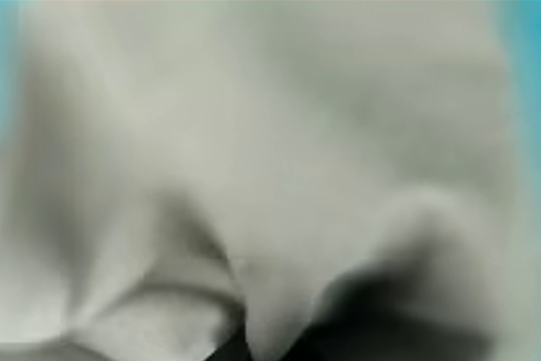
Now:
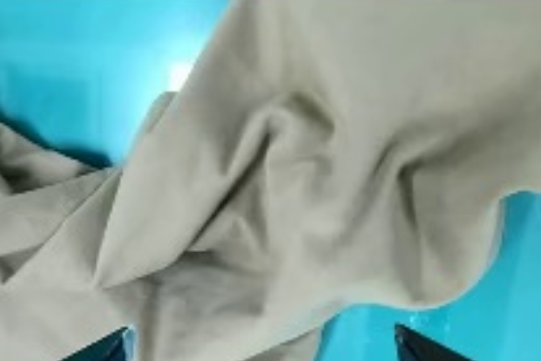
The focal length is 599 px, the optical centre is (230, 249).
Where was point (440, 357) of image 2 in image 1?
on the gripper
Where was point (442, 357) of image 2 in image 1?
on the gripper
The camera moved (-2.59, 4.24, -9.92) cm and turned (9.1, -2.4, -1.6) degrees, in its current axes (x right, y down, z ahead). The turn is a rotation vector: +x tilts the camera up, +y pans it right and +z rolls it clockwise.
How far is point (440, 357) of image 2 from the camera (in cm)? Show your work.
Match in image 1: it moves with the camera, so can't triangulate
Depth ~ 14.1 cm
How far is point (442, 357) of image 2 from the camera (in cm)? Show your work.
Match in image 1: it moves with the camera, so can't triangulate
Depth ~ 14.1 cm
